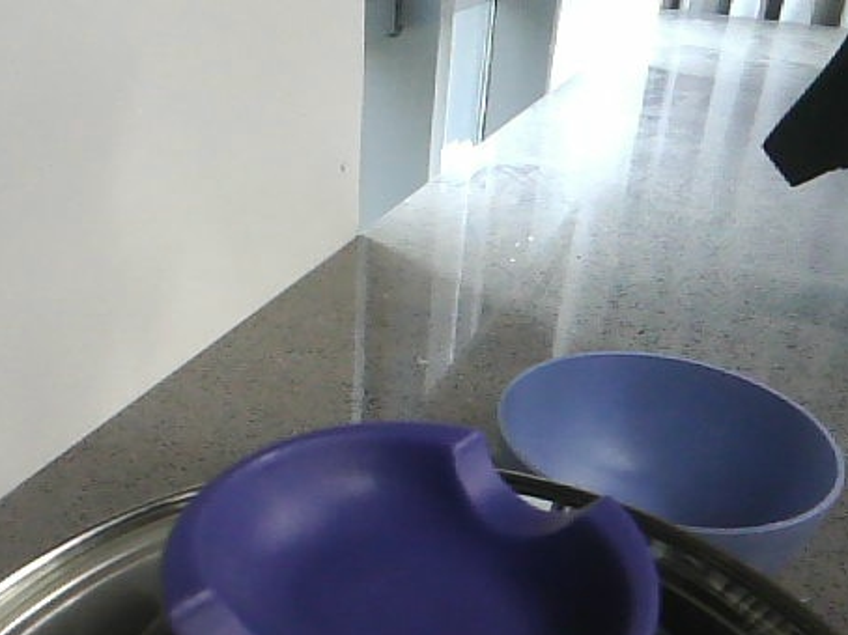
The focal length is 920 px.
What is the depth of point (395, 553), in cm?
13.5
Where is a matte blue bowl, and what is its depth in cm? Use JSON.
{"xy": [367, 589], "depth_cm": 13.0}
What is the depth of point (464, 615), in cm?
12.7
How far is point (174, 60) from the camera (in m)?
0.478
